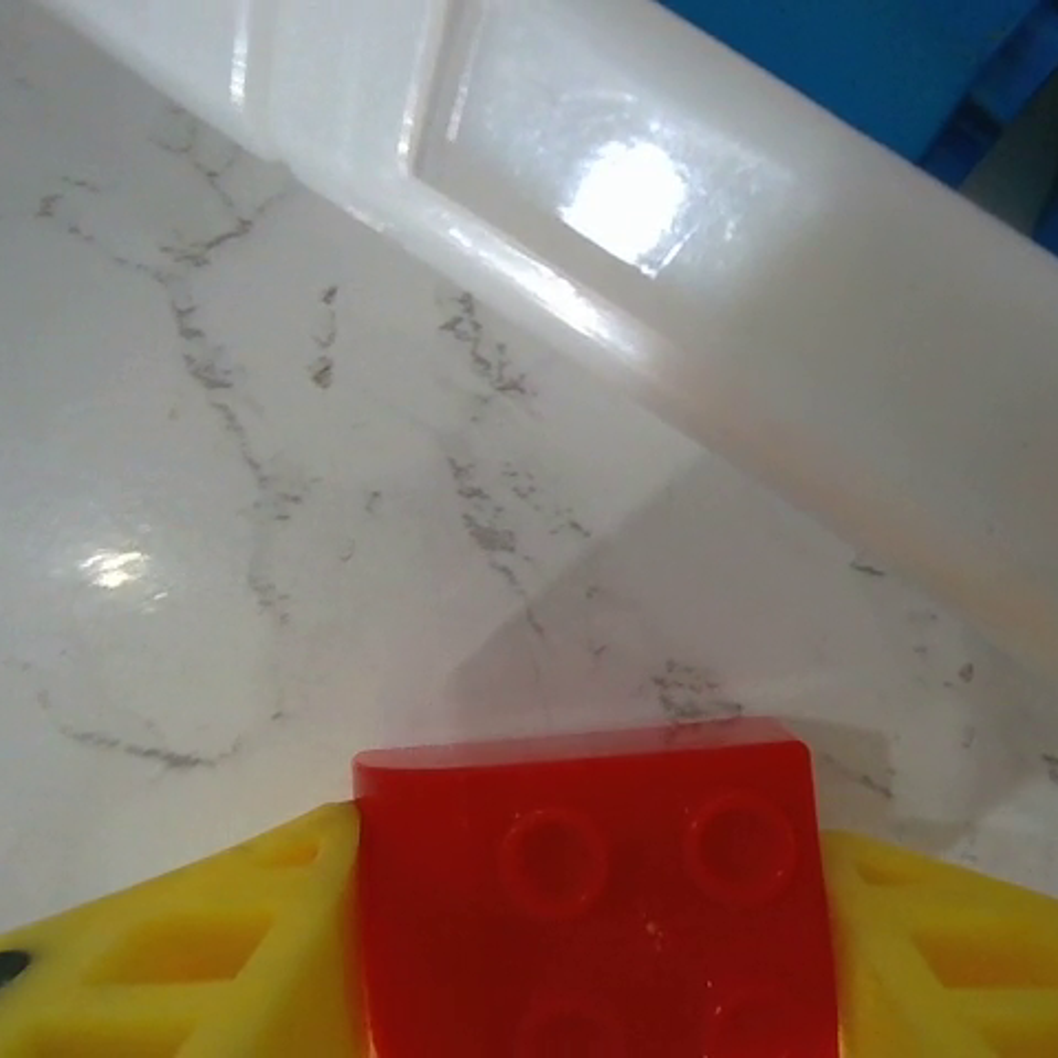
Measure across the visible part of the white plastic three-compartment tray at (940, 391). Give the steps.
True size ~ 2.7 cm
Edges: (671, 420), (858, 137)
Size in pixels = sqrt((858 - 671)**2 + (420 - 137)**2) = 339 px
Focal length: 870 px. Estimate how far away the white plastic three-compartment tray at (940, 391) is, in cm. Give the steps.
Distance = focal length * true size / size in pixels = 870 * 2.7 / 339 = 6.9 cm
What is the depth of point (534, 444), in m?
0.11
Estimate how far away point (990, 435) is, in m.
0.07
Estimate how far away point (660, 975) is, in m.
0.08
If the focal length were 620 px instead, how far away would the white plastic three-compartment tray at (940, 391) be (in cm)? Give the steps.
Distance = focal length * true size / size in pixels = 620 * 2.7 / 339 = 4.9 cm
